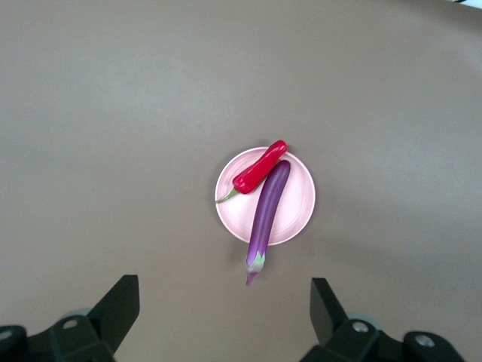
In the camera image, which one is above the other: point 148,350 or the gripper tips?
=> The gripper tips appear above point 148,350 in the camera image.
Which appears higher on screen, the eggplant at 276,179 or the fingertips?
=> In the image, the eggplant at 276,179 appears higher than the fingertips.
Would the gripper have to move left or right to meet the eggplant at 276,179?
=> Relative to the end effector, the eggplant at 276,179 falls on the right.
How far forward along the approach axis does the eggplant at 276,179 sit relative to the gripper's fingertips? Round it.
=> Projected onto the approach axis, the distance from the fingertips to the eggplant at 276,179 comes to 0.40 metres.
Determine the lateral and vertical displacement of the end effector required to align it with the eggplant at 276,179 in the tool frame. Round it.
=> The sideways and vertical offset from the gripper's axis to the eggplant at 276,179 is 0.07 metres right and 0.04 metres up.
